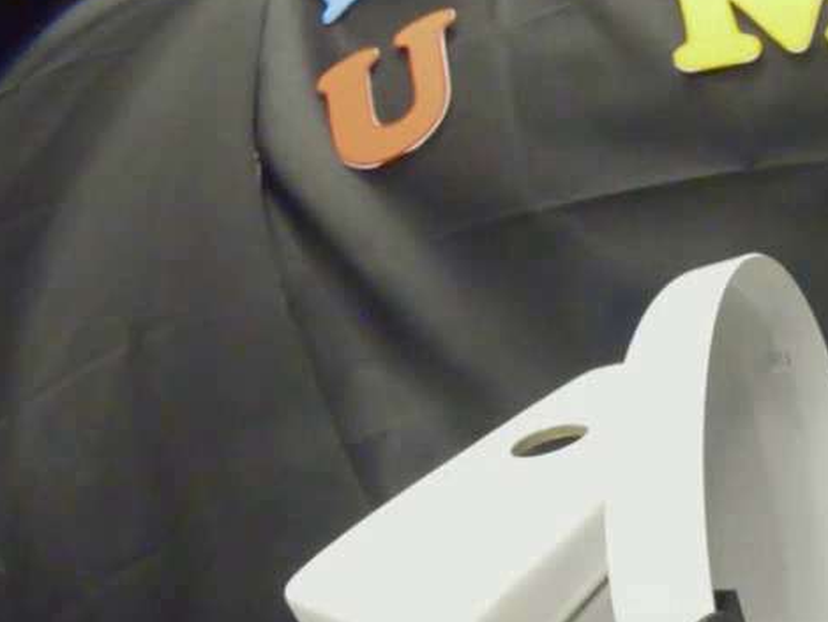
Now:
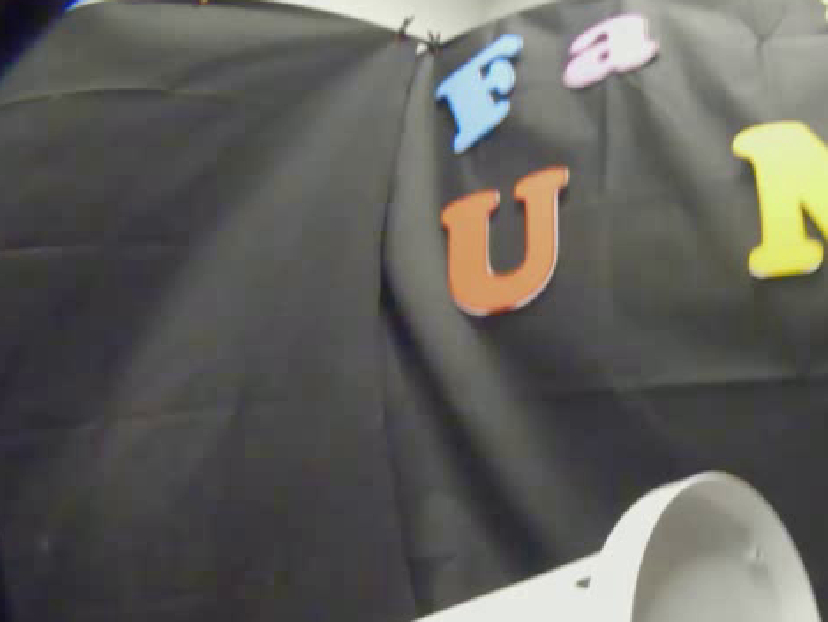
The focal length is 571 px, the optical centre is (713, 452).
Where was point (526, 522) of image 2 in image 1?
[463, 373]
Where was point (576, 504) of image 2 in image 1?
[512, 341]
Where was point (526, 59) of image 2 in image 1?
out of view
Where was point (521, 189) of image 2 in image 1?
[402, 38]
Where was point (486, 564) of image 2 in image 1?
[429, 430]
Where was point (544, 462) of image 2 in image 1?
[469, 309]
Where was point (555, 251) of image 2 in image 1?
[447, 86]
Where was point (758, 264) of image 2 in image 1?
[685, 60]
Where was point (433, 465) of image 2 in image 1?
[353, 340]
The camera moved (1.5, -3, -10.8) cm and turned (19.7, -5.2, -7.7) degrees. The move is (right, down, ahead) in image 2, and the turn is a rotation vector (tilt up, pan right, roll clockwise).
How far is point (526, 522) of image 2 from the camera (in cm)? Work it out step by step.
In image 1: (463, 373)
Lens distortion: too large to triangulate
Depth by eye ~ 112.7 cm
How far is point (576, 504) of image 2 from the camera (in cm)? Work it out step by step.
In image 1: (512, 341)
Lens distortion: too large to triangulate
Depth by eye ~ 112.1 cm
